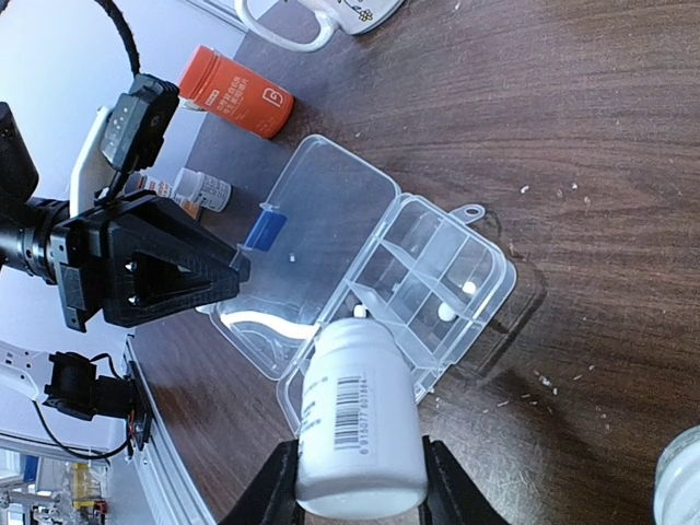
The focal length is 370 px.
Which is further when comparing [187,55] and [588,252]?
[187,55]

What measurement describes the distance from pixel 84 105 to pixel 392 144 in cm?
67.7

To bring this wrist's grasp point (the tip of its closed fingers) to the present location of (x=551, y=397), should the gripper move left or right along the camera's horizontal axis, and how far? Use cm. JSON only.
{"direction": "right", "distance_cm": 6.5}

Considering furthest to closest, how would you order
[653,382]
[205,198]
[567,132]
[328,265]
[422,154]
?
[205,198], [328,265], [422,154], [567,132], [653,382]

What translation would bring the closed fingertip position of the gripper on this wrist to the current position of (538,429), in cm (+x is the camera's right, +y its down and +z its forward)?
(6.1, 0.3, 1.5)

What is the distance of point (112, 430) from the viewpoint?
0.61 metres

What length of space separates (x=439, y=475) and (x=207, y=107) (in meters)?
0.33

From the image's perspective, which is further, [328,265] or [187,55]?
[187,55]

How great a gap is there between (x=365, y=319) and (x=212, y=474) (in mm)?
246

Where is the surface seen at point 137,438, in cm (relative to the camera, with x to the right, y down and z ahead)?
(-30.8, 25.2, 42.1)

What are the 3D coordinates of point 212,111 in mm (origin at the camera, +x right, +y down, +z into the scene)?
(-129, -135, 302)

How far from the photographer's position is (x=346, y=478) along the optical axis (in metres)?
0.07

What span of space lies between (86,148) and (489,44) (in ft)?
0.76

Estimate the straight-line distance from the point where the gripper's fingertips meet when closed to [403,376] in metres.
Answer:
0.03

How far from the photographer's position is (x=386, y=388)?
0.286 ft

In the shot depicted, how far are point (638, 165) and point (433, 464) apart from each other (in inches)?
4.72

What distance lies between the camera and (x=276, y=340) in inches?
8.65

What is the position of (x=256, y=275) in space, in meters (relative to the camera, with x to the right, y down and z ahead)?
(-0.062, 0.009, 0.227)

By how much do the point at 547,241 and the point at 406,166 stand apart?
0.09 meters

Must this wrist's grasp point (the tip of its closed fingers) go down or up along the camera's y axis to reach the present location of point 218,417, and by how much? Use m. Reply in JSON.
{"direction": "down", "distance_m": 0.075}

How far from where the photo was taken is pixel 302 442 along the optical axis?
0.08m

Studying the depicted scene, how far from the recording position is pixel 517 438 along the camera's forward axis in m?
0.11

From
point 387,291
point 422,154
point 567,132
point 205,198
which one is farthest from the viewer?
point 205,198

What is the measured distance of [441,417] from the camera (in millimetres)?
137

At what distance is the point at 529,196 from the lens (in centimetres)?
13.6

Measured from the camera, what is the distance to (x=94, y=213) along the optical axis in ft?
0.58
